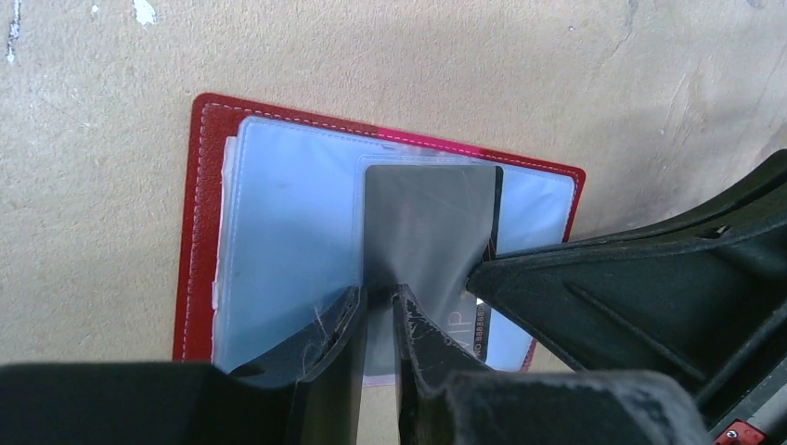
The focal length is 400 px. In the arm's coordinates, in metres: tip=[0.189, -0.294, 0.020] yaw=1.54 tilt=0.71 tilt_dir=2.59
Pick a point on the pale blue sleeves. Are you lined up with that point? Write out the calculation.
Pale blue sleeves: pixel (288, 241)
Spot straight below the gripper: (374, 289)
Error right in the image ~ -0.031 m
Error up in the image ~ 0.022 m
Image right, in the arm's axes = (cos(yaw), sin(yaw)) = (cos(1.54), sin(1.54)) = (0.031, 1.000)
Image up, in the arm's axes = (-sin(yaw), cos(yaw)) = (-1.000, 0.031)
Move = error right * image right + error up * image up = -0.031 * (0.031, 1.000) + 0.022 * (-1.000, 0.031) = (-0.023, -0.030) m
Goal = tip + move = (0.189, -0.294) + (-0.023, -0.030) = (0.166, -0.324) m
Distance to move = sqrt((-0.023)**2 + (-0.030)**2) = 0.038 m
Lined up (within 0.02 m)? 0.038 >= 0.02, so no
